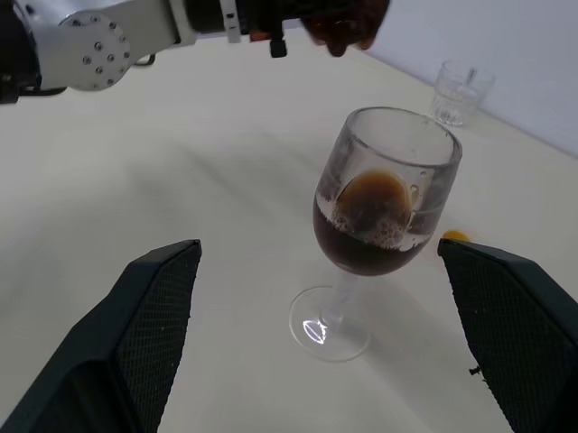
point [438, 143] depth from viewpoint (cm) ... 19
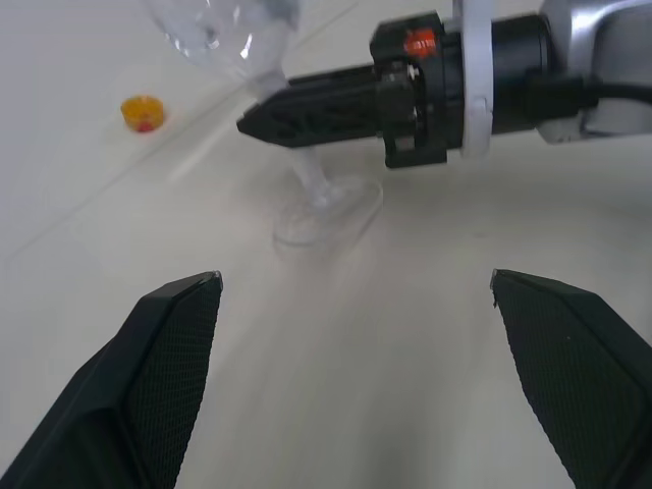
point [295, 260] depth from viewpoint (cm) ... 23
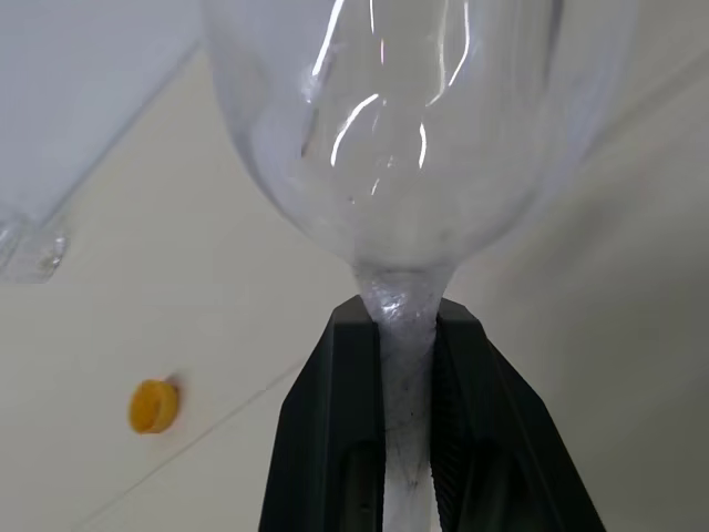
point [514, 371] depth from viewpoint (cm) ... 7
